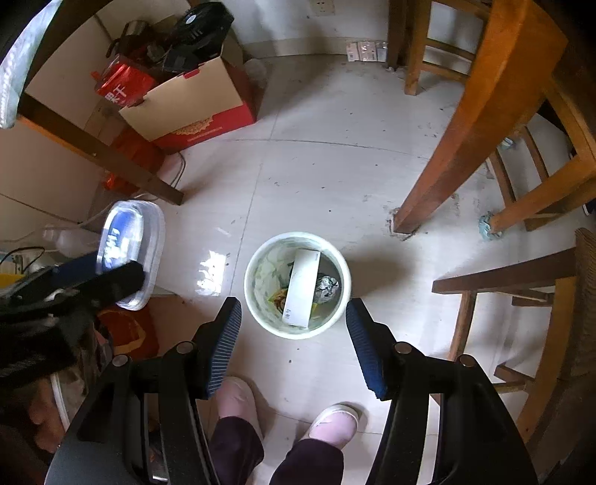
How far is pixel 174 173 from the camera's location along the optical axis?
0.70 meters

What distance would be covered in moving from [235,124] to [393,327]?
2.443 feet

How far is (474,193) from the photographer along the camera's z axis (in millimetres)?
486

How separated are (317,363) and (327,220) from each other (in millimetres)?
355

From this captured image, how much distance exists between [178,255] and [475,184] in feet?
3.00

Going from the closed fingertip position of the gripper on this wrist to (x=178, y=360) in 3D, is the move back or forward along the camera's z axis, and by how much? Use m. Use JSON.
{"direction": "back", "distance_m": 0.063}

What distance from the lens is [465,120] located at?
141 millimetres

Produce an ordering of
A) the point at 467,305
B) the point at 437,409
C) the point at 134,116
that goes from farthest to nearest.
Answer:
the point at 134,116 > the point at 437,409 > the point at 467,305

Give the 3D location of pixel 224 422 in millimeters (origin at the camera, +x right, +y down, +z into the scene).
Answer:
(-154, 402, 397)

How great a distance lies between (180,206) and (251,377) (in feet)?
1.82

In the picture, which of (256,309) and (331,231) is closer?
(256,309)

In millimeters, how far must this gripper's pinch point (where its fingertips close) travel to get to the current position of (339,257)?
253

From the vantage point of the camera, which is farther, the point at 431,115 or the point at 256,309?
the point at 431,115

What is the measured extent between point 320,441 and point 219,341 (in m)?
0.50

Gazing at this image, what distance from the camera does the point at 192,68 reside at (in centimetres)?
40.2

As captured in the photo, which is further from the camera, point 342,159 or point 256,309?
point 342,159

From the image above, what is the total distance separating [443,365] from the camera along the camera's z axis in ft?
0.20

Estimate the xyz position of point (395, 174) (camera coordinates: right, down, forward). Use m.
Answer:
(0.278, -0.192, 0.547)

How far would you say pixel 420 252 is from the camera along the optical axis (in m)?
0.50

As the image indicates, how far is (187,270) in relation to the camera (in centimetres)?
62.2

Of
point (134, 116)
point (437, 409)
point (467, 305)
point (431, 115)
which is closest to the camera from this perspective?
point (467, 305)

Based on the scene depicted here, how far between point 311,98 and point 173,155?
534 mm

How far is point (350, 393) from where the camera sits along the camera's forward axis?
47.4 cm

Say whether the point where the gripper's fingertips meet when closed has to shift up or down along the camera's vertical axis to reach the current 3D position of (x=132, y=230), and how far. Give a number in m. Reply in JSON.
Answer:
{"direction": "up", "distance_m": 0.047}

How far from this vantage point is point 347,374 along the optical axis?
486mm

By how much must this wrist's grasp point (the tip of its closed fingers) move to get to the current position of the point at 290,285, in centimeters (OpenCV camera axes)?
(-0.3, 3.5, 29.3)

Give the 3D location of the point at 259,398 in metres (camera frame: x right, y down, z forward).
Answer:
(-0.085, 0.407, 0.515)
